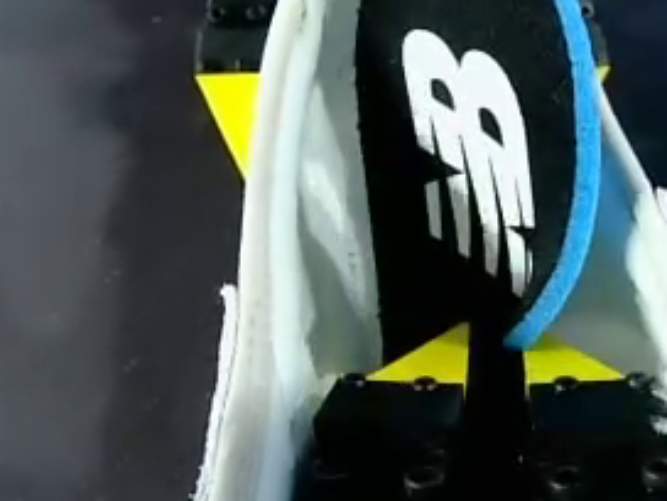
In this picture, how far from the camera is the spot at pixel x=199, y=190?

18.9 cm

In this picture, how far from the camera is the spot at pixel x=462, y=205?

10.3 cm

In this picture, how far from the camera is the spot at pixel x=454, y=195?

10.4 cm

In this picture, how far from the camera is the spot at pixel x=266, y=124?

9.5 cm

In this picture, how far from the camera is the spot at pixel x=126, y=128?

19.7 cm

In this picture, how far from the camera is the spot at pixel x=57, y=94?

20.2 cm

